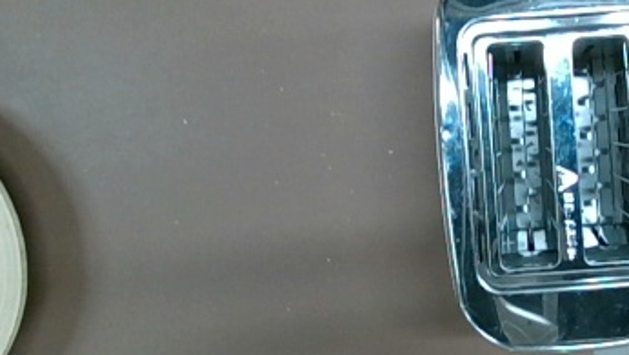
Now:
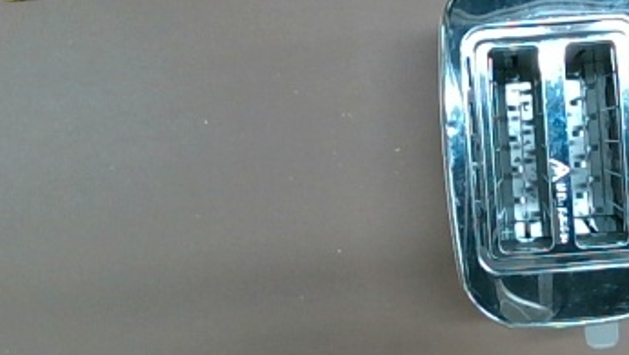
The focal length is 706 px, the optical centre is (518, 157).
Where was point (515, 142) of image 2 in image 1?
[517, 145]
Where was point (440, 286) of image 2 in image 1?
[438, 297]
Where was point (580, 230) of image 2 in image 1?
[589, 242]
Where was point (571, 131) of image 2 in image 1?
[579, 134]
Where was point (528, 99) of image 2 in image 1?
[531, 98]
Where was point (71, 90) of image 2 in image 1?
[40, 87]
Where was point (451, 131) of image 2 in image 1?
[447, 136]
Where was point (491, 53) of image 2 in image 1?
[491, 48]
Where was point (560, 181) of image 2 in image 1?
[568, 190]
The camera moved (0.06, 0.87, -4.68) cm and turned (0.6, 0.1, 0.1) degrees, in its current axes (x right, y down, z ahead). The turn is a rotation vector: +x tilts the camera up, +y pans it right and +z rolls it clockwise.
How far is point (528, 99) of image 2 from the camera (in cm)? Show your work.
Same point in image 1: (531, 98)
Lens distortion: small
With the camera's turn undone = (531, 98) rotated by (-0.6, -0.1, -0.1) degrees = (530, 105)
Disparity in y = 105 - 99 = 6 px, too small to triangulate
Depth by eye ~ 51.9 cm
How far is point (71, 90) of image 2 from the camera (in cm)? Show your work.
Same point in image 1: (40, 87)
Lens distortion: too large to triangulate
Depth by eye ~ 65.9 cm
